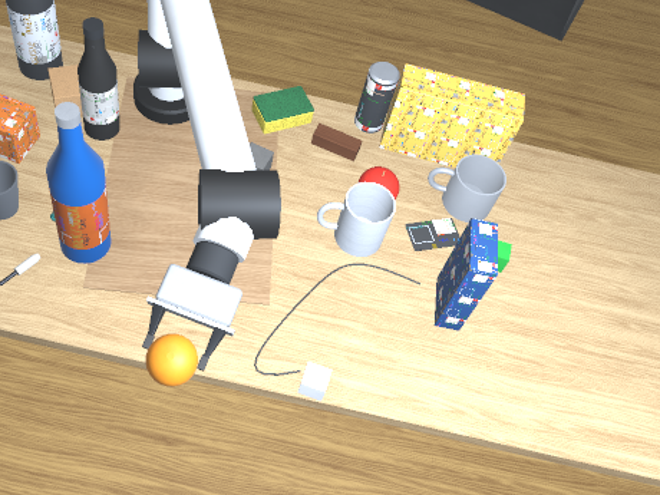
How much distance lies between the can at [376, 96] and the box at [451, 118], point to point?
approximately 0.13 m

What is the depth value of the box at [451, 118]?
approximately 1.30 m

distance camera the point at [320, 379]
approximately 1.10 m

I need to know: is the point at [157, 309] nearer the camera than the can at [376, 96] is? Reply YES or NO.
YES

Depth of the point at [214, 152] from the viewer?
approximately 1.04 m

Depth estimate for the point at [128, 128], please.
approximately 1.32 m

